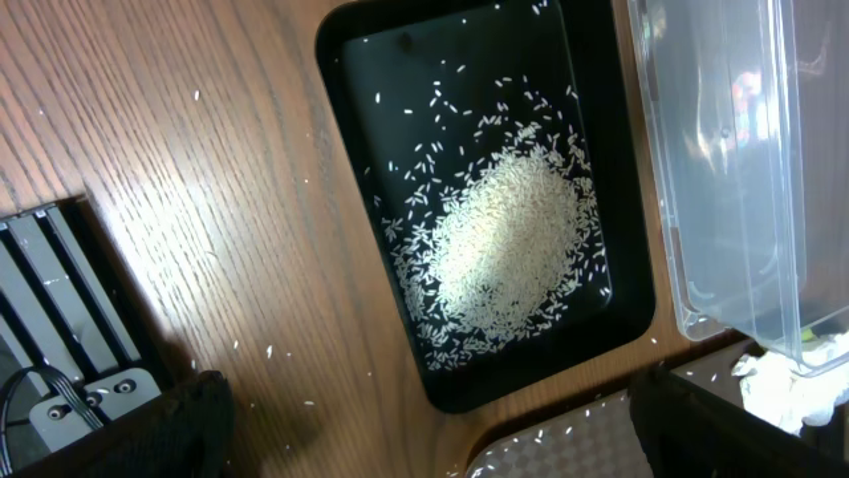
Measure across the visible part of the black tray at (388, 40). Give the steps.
Physical size ≈ 18.9 cm
Opposite edges: (370, 219), (628, 134)
Size in pixels = √((628 − 370)² + (219 − 134)²) = 272 px
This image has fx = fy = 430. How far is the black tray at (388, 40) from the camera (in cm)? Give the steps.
Depth = focal length × physical size ÷ size in pixels = 430 × 18.9 ÷ 272 = 29.9 cm
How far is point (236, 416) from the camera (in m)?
0.310
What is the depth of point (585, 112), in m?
0.316
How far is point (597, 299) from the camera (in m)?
0.358
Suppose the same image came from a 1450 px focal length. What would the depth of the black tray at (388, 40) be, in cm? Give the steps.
Depth = focal length × physical size ÷ size in pixels = 1450 × 18.9 ÷ 272 = 100.8 cm
